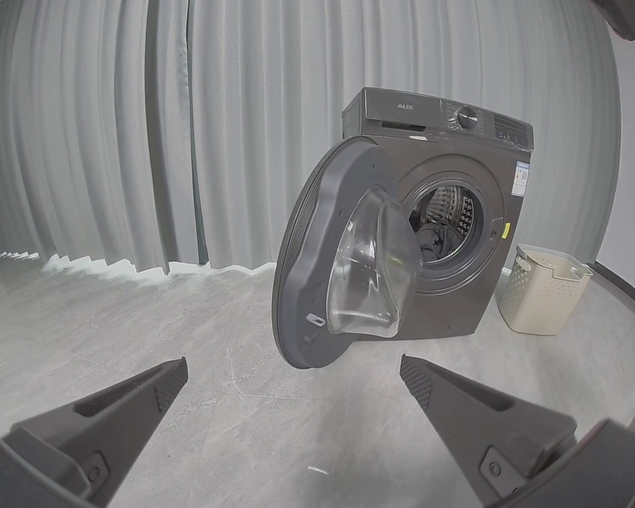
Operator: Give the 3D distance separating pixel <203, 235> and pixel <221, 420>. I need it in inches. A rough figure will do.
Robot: Approximately 39 inches.
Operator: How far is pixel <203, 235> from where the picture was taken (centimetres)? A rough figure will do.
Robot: The depth is 122 centimetres.
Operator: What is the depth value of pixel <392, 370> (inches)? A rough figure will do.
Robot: Somewhere near 29 inches.
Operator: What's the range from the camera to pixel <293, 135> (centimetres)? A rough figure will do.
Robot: 103 centimetres, roughly.
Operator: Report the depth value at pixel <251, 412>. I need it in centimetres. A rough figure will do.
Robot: Somewhere near 57 centimetres.
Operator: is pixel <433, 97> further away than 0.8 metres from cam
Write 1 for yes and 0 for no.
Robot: 0
